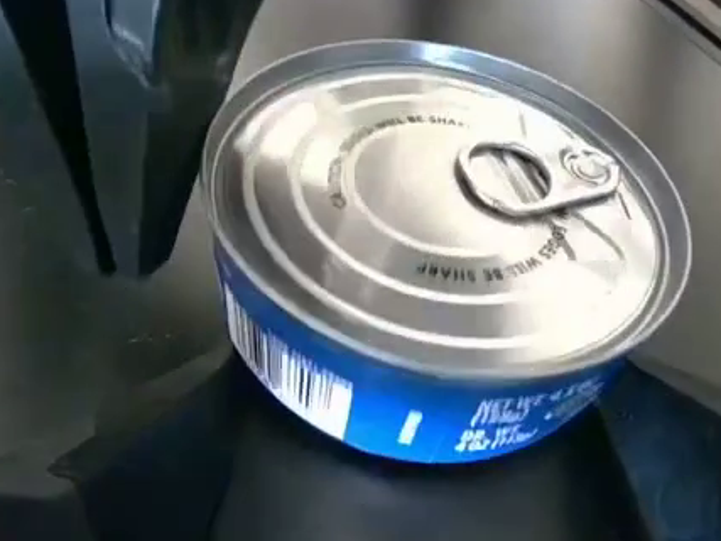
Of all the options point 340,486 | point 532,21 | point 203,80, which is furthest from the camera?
point 532,21

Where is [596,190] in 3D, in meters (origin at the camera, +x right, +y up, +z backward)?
(0.041, 0.014, -0.093)

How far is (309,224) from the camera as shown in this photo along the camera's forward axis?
0.283 feet

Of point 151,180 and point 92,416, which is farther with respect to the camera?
point 92,416

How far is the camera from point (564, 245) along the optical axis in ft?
0.286

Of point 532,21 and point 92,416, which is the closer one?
point 92,416

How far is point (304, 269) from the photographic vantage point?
8.1 centimetres

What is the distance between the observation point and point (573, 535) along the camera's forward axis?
3.76 inches

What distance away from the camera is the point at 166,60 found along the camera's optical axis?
0.234ft

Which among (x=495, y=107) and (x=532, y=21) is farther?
(x=532, y=21)

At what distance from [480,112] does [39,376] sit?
10.0cm

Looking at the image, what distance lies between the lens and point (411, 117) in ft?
0.337

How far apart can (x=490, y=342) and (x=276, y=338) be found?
0.104 feet

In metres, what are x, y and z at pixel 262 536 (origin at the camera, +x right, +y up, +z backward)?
(-0.017, -0.045, -0.093)

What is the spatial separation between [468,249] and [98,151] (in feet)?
0.186

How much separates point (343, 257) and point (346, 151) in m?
0.023

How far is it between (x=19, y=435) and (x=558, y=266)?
9.9 centimetres

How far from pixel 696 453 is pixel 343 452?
0.058 meters

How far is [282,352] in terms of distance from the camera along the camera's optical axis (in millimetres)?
84

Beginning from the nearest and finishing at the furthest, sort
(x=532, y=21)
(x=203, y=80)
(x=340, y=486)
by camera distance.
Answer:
(x=203, y=80) < (x=340, y=486) < (x=532, y=21)

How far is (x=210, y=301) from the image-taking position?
121 mm

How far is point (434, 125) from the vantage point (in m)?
0.102

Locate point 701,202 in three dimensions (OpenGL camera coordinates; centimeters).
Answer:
(9.4, 1.9, -14.7)
